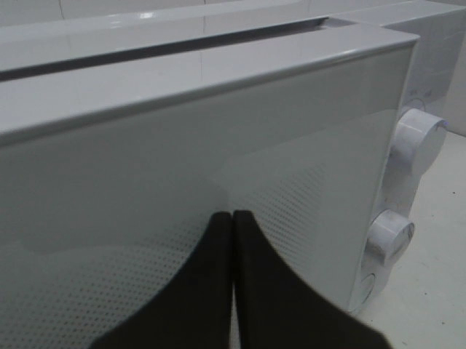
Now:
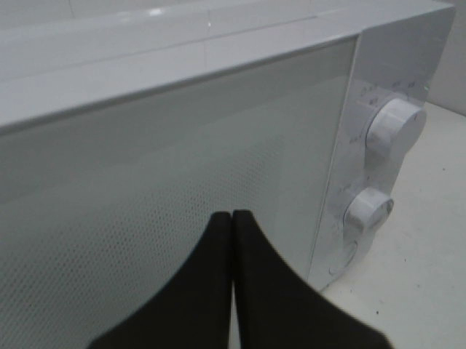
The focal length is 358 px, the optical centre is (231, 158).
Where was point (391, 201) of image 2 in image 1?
[412, 224]
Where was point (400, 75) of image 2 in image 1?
[417, 83]
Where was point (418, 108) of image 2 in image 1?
[439, 119]
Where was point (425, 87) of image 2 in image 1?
[441, 98]
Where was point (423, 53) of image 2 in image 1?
[439, 59]
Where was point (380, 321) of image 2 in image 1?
out of view
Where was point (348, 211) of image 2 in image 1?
[365, 238]
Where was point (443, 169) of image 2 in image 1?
[455, 193]
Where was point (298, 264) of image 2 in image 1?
hidden
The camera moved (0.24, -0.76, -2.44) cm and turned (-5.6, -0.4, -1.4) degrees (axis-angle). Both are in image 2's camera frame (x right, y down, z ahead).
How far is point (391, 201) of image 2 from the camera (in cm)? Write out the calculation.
In image 1: (412, 224)
Lens distortion: small
With the camera's turn undone = (412, 224) rotated by (5.6, 0.4, 1.4) degrees = (411, 193)
Disparity in x = 411 - 391 = 20 px
Pixels from centre = 411 - 231 = 180 px
Depth = (focal length * move right - pixels from centre * move ahead) / disparity = (358 * 0.24 - 180 * (-2.44)) / 20 = (85.92 - (-439.2)) / 20 = 525.12 / 20 = 26.3 cm
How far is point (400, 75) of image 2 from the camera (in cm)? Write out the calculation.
In image 1: (417, 83)
Lens distortion: small
With the camera's turn undone = (417, 83) rotated by (5.6, 0.4, 1.4) degrees = (427, 50)
Disparity in x = 427 - 400 = 27 px
Pixels from centre = 427 - 231 = 196 px
Depth = (focal length * move right - pixels from centre * move ahead) / disparity = (358 * 0.24 - 196 * (-2.44)) / 27 = (85.92 - (-478.24)) / 27 = 564.16 / 27 = 20.9 cm
